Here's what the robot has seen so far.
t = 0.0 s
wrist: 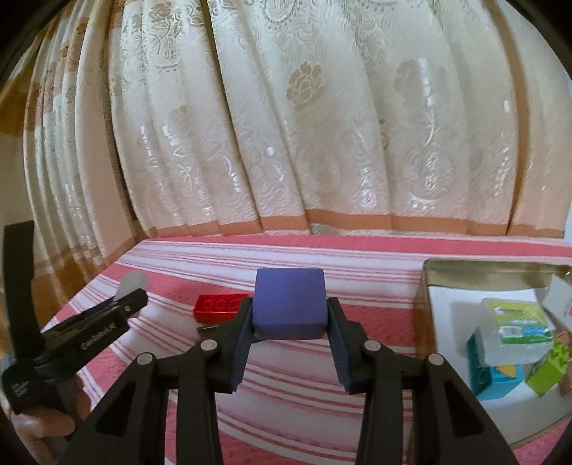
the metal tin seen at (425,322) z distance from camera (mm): 146
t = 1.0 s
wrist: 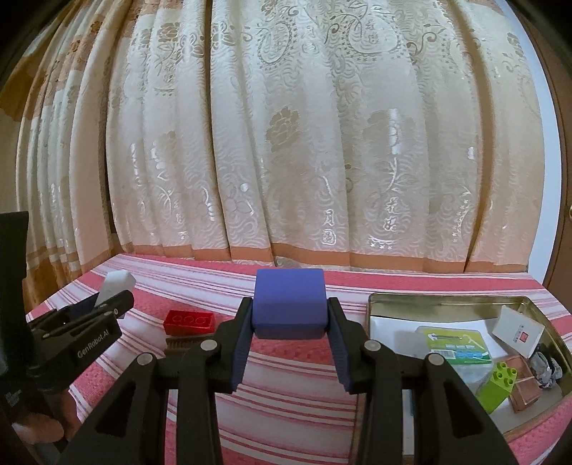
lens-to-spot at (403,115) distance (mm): 286
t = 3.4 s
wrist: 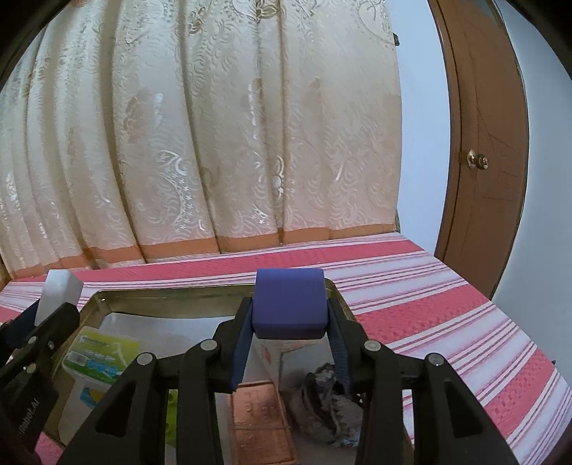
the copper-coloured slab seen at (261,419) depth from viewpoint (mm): 116
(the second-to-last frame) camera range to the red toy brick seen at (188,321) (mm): 249
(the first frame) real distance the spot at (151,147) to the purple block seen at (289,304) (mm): 488
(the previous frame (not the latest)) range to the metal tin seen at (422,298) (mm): 236
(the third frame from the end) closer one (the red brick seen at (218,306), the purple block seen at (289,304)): purple block
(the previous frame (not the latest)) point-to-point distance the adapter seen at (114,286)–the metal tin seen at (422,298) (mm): 353
